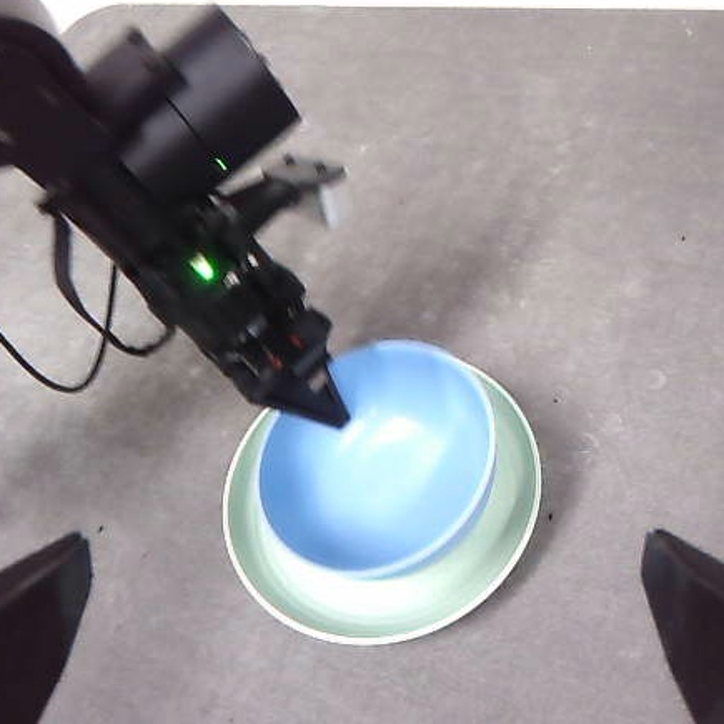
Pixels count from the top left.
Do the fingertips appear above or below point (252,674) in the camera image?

above

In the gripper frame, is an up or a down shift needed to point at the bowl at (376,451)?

down

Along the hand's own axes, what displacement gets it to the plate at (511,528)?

right by 8.5 cm, down by 17.2 cm, forward by 27.5 cm

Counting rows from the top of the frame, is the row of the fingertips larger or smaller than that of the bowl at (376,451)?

larger

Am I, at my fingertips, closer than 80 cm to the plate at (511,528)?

yes

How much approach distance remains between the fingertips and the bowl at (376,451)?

31.8 cm

